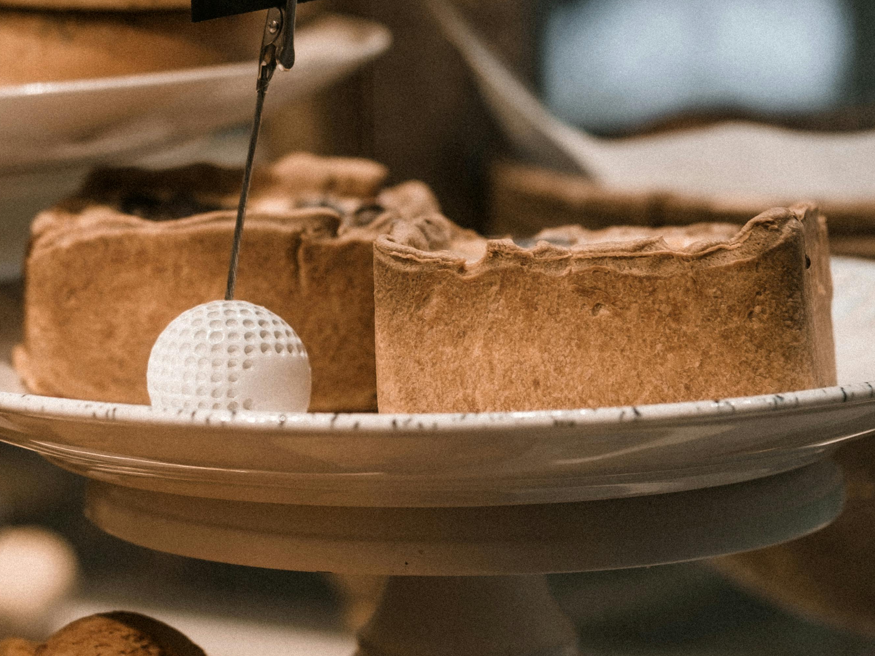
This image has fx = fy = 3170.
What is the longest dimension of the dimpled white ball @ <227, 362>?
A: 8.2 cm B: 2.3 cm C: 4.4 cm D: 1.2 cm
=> C: 4.4 cm
